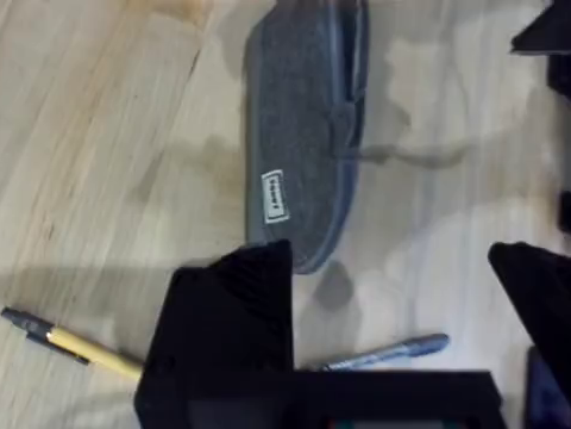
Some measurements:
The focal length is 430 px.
Q: the point at (414, 334) further from lens than the point at (338, 377)
A: yes
Q: What's the z-distance of the point at (282, 125) from the camera? Report lengths in mm. No need to be exact. Just the number.
A: 315
Q: Where along the depth axis is the point at (194, 88), counting from the camera? Report lengths in mm. No need to be exact. Just the number.
A: 364
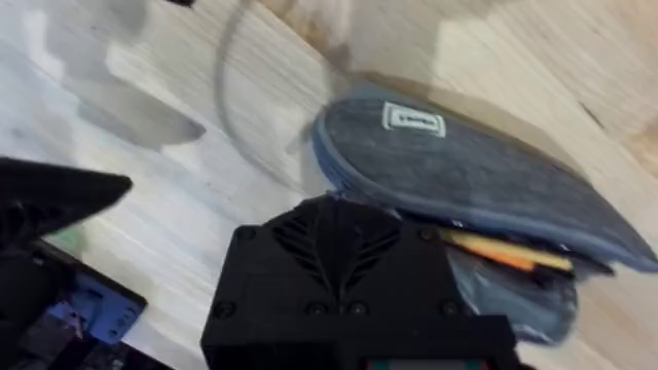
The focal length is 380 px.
Q: the point at (227, 226) further from lens than the point at (424, 23)
A: yes
Q: What's the z-distance of the point at (385, 130) from the camera? Report lengths in mm. No need to be exact. Just the number.
A: 224
Q: Where along the depth axis is the point at (401, 26), counting from the camera? Report lengths in mm. No need to be exact. Just the number.
A: 247
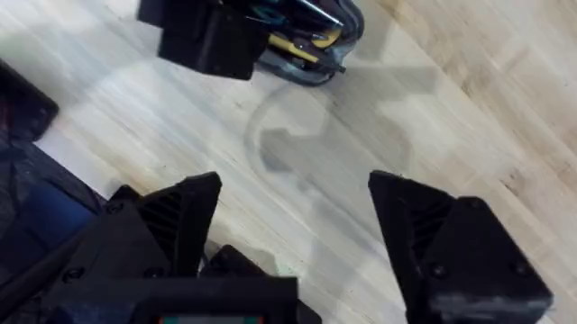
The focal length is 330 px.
Q: the point at (114, 290) further from lens than the point at (93, 141)
A: no
Q: What's the z-distance of the point at (6, 71) from the camera? Report lengths in mm. No need to be exact. Just the number.
A: 433
Q: Where along the depth axis is the point at (347, 284), counting from the camera? Report lengths in mm. No need to be exact. Just the number.
A: 508
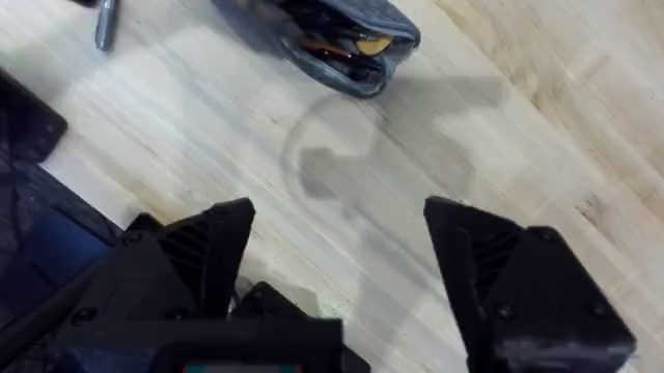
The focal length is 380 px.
Q: What's the z-distance of the point at (510, 193) from the camera? Report lengths in mm. No need to be exact. Just the number.
A: 452
Q: Where along the depth axis is the point at (371, 247), counting from the camera? Report lengths in mm. No need to be exact. Just the number.
A: 478
